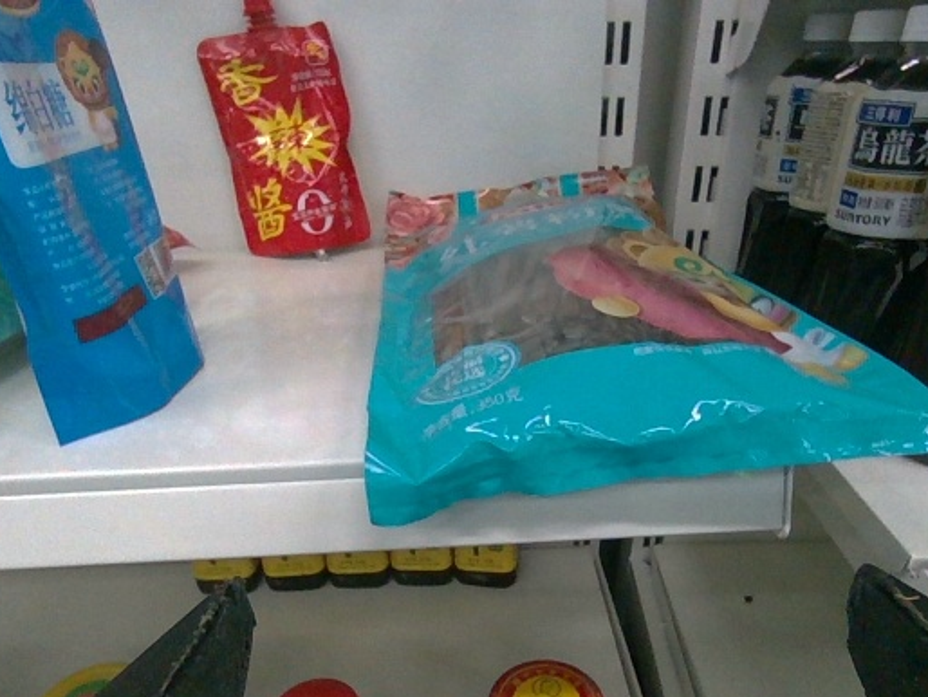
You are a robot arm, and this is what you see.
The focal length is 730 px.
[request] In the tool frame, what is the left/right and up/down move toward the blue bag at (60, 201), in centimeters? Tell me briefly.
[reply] Slide 16.4 cm left and 1.4 cm up.
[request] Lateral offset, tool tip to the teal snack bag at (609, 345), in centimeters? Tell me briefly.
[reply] Should be 4.3 cm right.
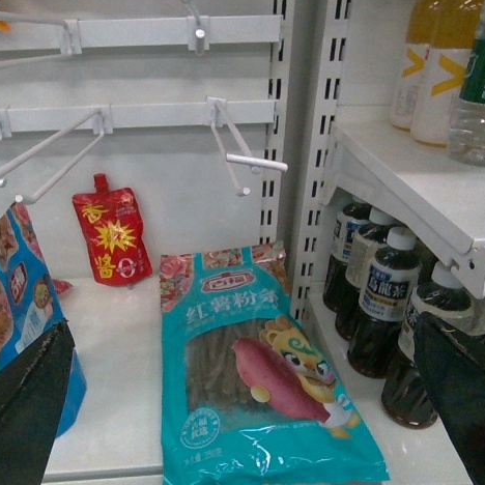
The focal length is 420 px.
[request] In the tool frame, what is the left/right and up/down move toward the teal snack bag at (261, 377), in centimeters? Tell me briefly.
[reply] Slide 5.5 cm right and 27.1 cm down.
